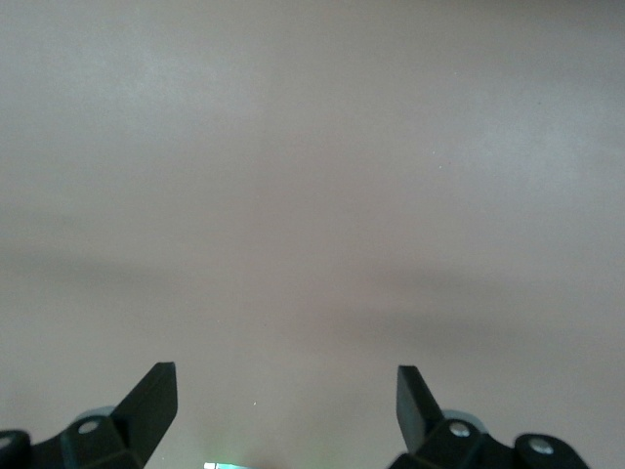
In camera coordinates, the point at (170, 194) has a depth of fifty-five centimetres.
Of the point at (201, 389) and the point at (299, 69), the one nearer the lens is the point at (299, 69).
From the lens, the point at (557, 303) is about fifty-nine centimetres away.
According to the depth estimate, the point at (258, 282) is fifty-eight centimetres from the camera.
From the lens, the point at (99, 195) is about fifty-five centimetres away.
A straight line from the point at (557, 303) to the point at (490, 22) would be forty-three centimetres long.
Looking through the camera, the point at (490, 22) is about fifty-one centimetres away.
